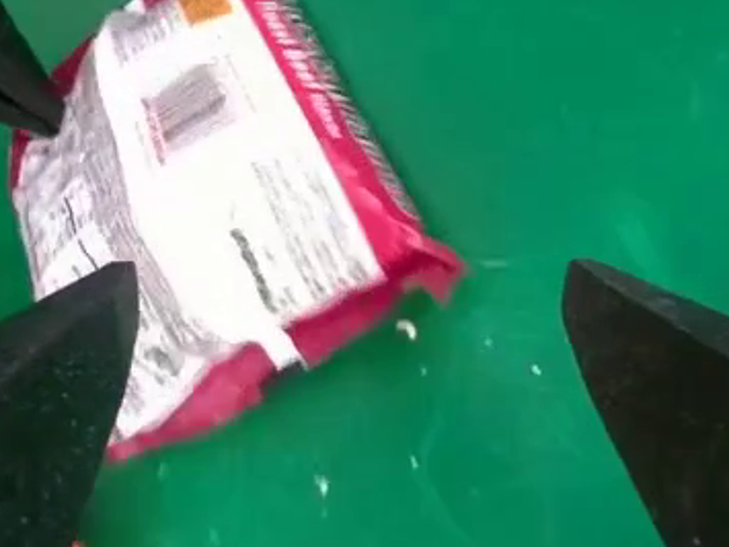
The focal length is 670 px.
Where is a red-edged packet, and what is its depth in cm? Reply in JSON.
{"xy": [226, 198], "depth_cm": 17.2}
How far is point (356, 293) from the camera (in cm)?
15.9
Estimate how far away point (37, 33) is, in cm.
27.4
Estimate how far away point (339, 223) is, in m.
0.163
